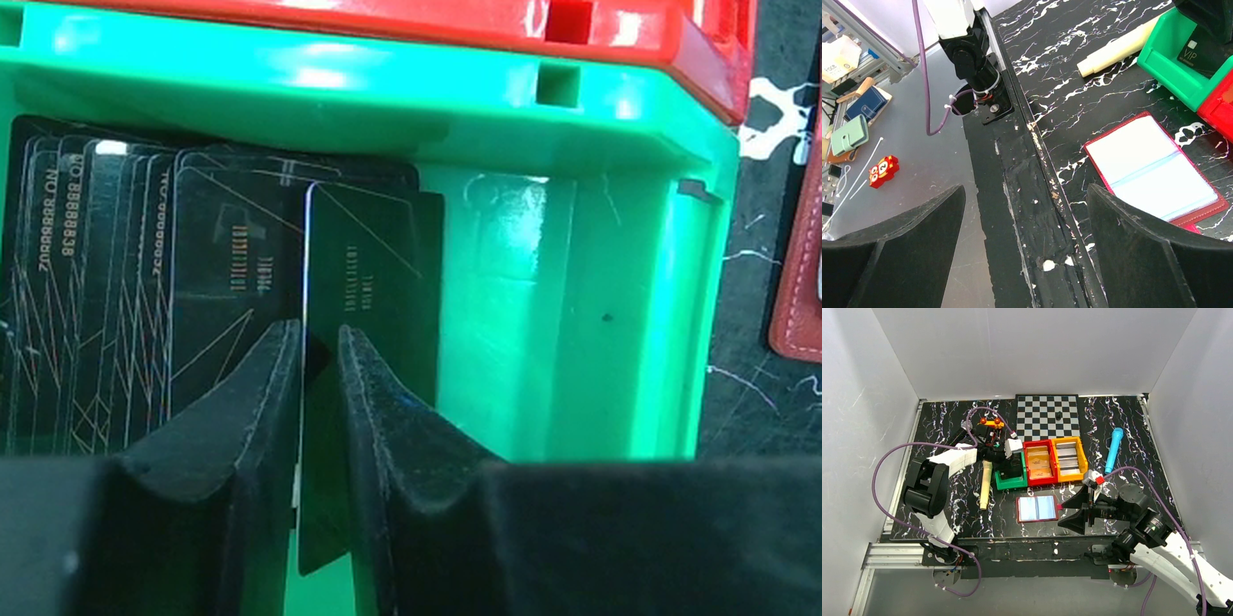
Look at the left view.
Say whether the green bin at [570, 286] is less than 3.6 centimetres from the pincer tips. No.
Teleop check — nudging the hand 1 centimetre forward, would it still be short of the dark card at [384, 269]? Yes.
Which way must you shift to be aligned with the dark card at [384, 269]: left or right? The answer is right.
